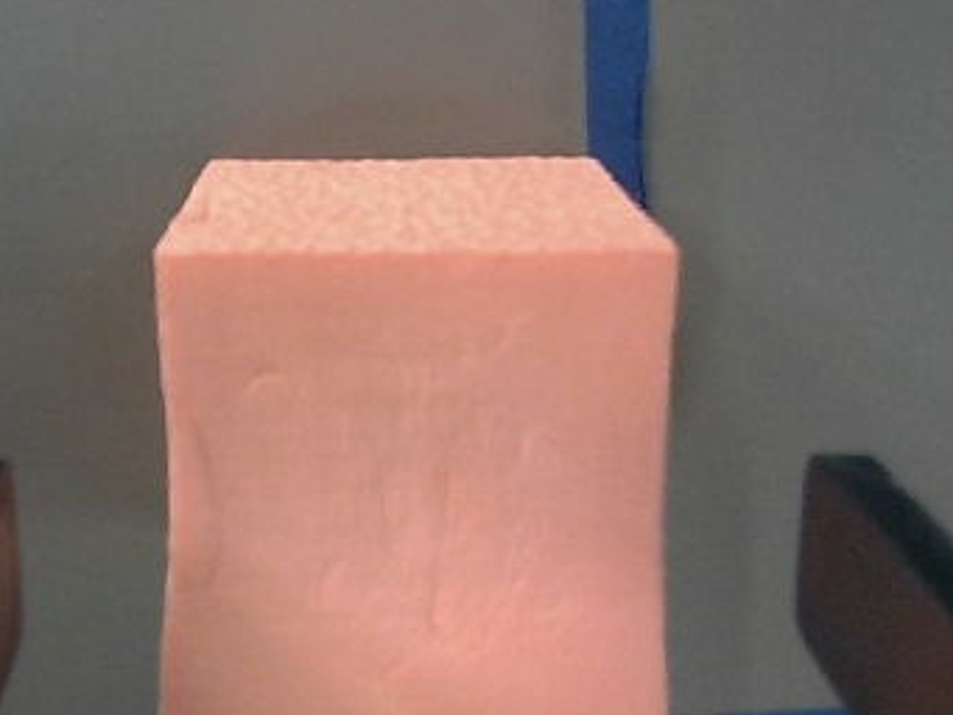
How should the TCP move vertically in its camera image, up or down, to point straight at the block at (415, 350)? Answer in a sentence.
For pointing at the block at (415, 350), the required shift in the wrist image is up.
